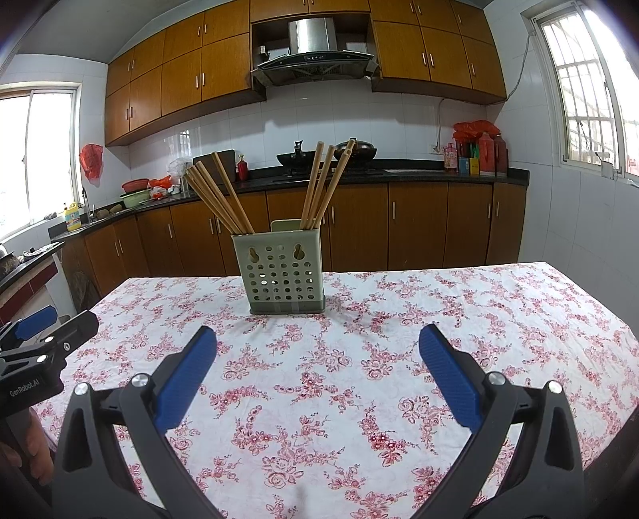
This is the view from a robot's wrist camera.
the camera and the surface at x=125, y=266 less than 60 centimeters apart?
No
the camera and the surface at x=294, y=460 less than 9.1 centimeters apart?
No
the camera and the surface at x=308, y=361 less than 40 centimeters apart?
Yes
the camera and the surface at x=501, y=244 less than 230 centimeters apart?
Yes
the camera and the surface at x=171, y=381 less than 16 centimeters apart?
Yes
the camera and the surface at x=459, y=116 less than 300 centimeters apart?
Yes
